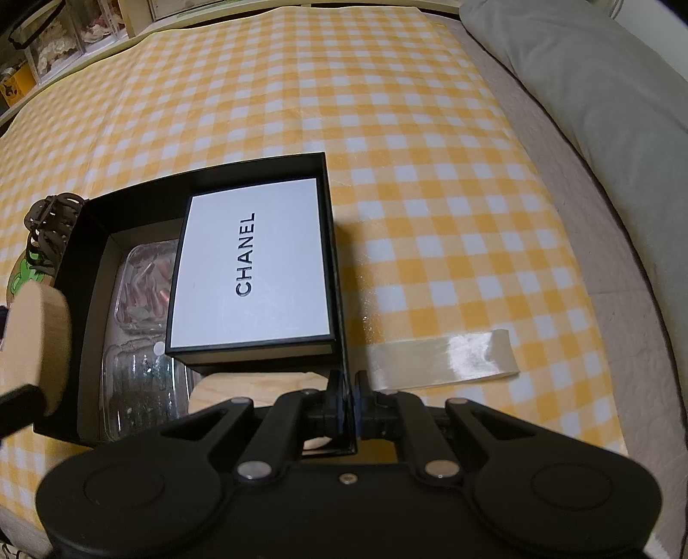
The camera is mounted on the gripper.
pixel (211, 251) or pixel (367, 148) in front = Pixel (211, 251)
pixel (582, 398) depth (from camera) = 19.0 cm
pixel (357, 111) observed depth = 29.4 cm
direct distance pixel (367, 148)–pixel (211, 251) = 17.9 cm
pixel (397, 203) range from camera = 25.3 cm
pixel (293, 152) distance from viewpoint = 27.0 cm
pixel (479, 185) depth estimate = 26.6 cm
